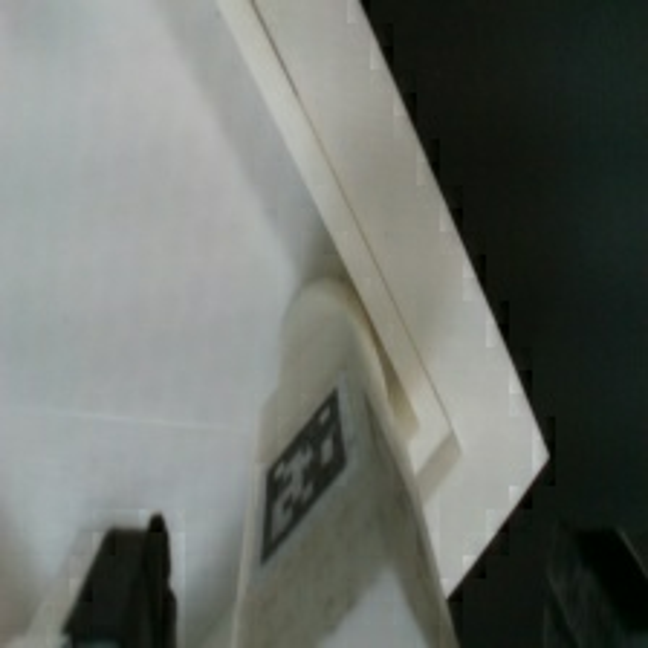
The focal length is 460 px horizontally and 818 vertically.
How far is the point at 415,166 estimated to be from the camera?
0.405 ft

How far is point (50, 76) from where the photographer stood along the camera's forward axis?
138mm

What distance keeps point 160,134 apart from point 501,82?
0.110m

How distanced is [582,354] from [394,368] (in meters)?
0.080

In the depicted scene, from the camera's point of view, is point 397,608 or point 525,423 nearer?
point 397,608

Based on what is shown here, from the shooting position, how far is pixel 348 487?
80 mm

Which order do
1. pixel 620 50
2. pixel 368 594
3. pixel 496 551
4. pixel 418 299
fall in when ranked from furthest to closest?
pixel 496 551 → pixel 620 50 → pixel 418 299 → pixel 368 594

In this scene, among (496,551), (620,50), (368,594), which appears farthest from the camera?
(496,551)

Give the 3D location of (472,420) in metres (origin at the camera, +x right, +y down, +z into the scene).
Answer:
(0.044, 0.017, 0.139)

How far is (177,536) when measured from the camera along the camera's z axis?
6.57 inches

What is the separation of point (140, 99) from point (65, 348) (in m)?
0.054

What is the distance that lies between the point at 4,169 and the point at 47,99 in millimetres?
19

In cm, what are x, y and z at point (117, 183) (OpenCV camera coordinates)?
(-6.7, -2.4, 14.5)

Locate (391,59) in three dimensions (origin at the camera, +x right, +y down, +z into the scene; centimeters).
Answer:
(2.0, -4.6, 14.5)

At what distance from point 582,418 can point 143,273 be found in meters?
0.161

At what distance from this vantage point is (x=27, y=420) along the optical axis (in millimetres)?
156

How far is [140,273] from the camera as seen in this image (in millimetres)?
150

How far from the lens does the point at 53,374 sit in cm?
15.4

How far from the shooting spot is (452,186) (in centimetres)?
15.4

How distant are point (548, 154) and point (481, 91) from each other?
0.088 ft

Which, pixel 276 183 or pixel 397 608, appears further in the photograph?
pixel 276 183

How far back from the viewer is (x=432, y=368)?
13.5cm

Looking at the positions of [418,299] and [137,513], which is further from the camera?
[137,513]
